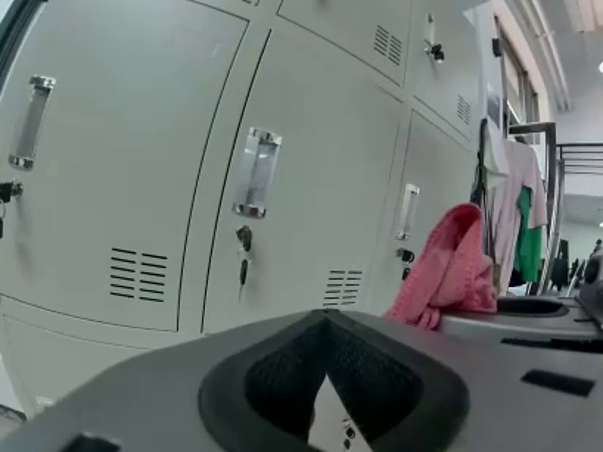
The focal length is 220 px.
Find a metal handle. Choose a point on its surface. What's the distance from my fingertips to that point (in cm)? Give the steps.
Where the fingertips would meet: at (335, 306), depth ≈ 11.0 cm
Metal handle: at (263, 146), depth ≈ 26.9 cm
Ahead = object depth - fingertip depth = 26.9 - 11.0 = 15.9 cm
Right of the fingertips ≈ -7.9 cm
Down from the fingertips ≈ -12.7 cm
Straight-line distance = sqrt(ahead^2 + right^2 + down^2) = sqrt(15.9^2 + (-7.9)^2 + (-12.7)^2) = 21.8 cm
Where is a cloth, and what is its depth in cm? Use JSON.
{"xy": [453, 271], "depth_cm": 12.6}
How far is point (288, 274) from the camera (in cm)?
30.0
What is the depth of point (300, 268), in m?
0.308
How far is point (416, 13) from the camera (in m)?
0.397
